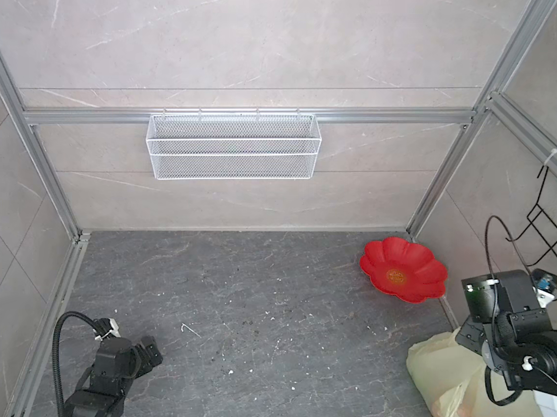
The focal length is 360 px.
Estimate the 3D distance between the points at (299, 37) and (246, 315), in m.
0.704
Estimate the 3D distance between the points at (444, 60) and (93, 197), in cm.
104.6
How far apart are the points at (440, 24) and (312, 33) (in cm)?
28.3
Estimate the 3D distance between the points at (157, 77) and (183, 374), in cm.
74.4
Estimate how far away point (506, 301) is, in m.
0.422
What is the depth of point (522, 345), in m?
0.385
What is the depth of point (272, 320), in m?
1.012
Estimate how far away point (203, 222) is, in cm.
124.0
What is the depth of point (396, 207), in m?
1.192
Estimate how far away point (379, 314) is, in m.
1.031
